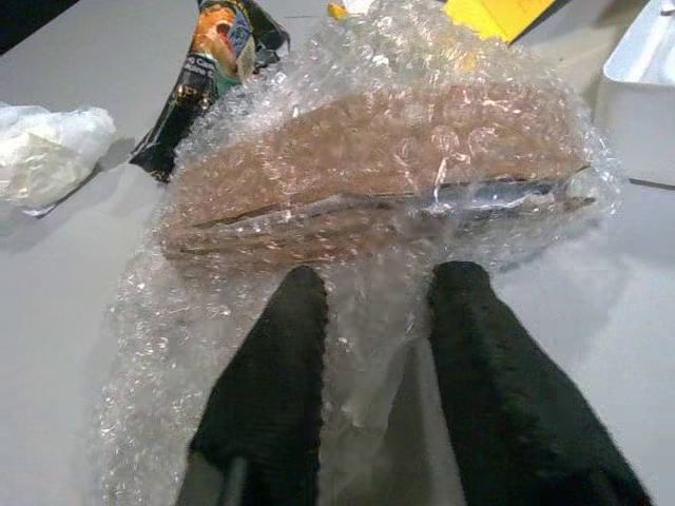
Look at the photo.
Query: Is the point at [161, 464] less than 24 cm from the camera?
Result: Yep.
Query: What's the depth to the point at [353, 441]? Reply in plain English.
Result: The point at [353, 441] appears at a camera distance of 10 cm.
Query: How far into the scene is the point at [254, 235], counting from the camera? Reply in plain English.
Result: Looking through the camera, the point at [254, 235] is about 11 cm away.
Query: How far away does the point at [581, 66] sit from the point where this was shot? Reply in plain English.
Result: The estimated depth of the point at [581, 66] from the camera is 16 cm.
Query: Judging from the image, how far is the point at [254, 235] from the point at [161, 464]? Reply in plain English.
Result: The point at [254, 235] and the point at [161, 464] sit about 6 cm from each other.
